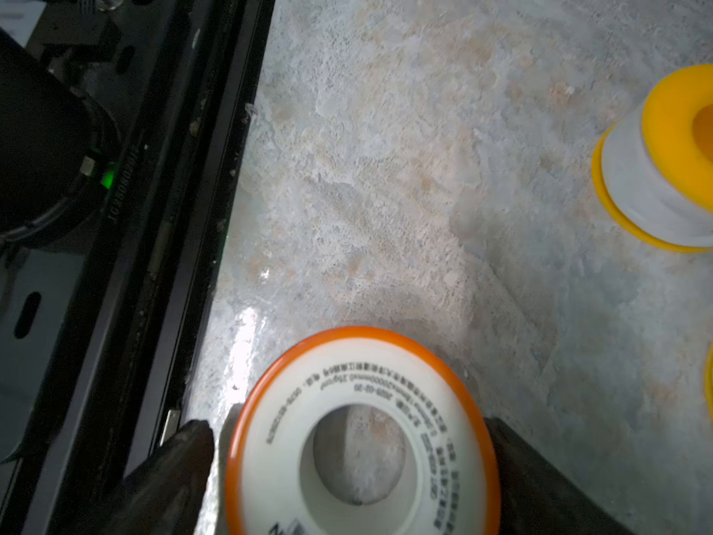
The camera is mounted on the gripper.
point (302, 183) depth estimate (centimeters)	12.8
point (658, 213) camera distance (centimeters)	11.1
nearer the camera, point (555, 73) or point (43, 312)	point (43, 312)
distance from camera to point (137, 113) (centimeters)	12.5
